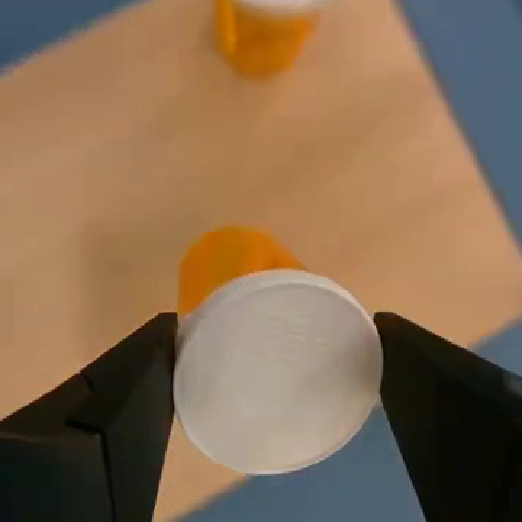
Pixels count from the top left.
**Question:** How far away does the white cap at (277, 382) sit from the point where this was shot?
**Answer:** Roughly 9.3 centimeters from the viewpoint.

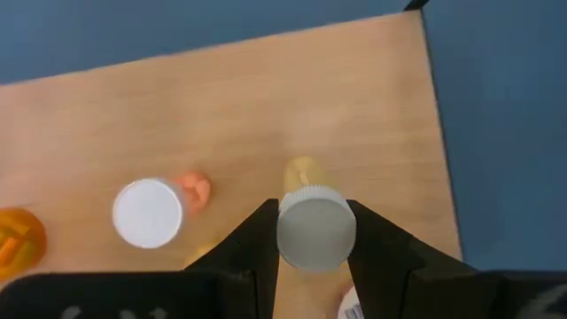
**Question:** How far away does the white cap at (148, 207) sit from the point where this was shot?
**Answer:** Roughly 10.7 centimeters from the viewpoint.

